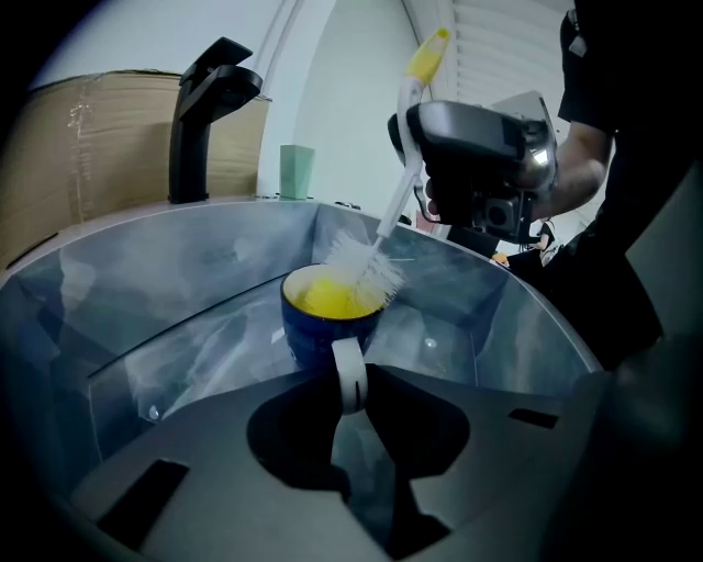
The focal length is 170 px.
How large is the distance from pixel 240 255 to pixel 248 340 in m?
0.115

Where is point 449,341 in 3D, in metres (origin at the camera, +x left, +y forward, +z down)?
(-0.148, 0.220, 0.091)

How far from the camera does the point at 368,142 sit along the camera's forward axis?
3.097 ft

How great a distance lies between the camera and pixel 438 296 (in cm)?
25.3

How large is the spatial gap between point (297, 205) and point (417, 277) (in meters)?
0.232

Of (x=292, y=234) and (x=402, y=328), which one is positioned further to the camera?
(x=292, y=234)

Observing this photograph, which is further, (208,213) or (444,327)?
(444,327)

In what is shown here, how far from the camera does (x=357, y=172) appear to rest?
1.022m

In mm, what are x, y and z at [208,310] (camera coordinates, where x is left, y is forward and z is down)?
(193, 181, 39)

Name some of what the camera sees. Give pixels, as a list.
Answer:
- blue cup (328, 312)
- black faucet (209, 111)
- steel sink (144, 328)

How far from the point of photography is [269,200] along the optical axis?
8.59 inches

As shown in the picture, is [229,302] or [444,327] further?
[444,327]

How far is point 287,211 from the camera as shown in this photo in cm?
24.2

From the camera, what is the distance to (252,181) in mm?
288

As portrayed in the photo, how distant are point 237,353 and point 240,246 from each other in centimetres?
13.5

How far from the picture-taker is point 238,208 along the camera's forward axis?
169 mm

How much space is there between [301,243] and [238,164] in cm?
20.4

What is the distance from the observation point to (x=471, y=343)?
222 mm
